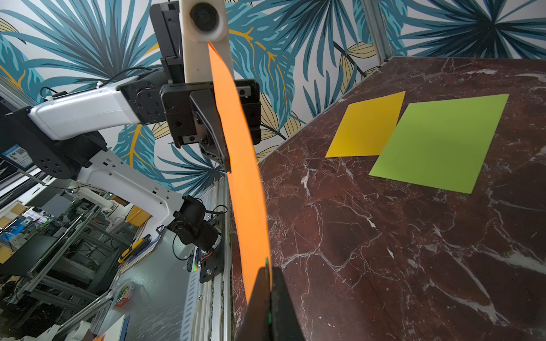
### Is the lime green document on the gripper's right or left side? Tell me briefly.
Should be right.

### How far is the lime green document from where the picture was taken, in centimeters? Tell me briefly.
Maybe 34.4 centimeters.

